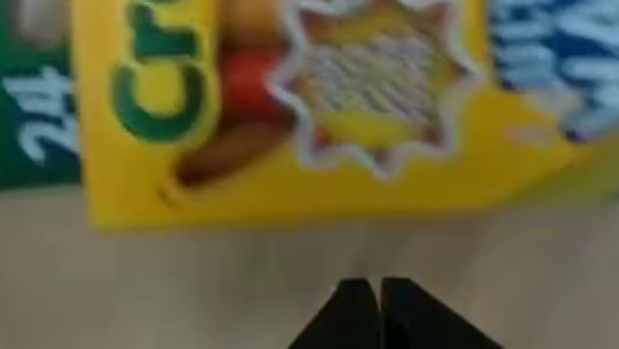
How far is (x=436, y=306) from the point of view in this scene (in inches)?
3.74

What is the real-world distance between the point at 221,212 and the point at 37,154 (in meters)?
0.034

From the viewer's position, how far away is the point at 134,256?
5.02 inches

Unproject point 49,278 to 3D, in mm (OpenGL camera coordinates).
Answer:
(-44, -18, -124)

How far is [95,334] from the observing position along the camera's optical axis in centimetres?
12.8

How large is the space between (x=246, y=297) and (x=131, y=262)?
2.1 centimetres

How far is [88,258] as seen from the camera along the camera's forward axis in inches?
4.89

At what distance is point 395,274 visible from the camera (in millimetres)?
136

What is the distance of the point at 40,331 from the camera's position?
126mm

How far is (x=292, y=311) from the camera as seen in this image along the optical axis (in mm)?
135

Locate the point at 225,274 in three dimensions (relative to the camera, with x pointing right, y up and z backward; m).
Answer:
(-0.015, -0.018, -0.131)

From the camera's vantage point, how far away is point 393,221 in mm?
134

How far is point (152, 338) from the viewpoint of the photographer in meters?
0.130

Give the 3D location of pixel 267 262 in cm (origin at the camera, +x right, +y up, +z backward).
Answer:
(-0.8, -1.6, -13.2)
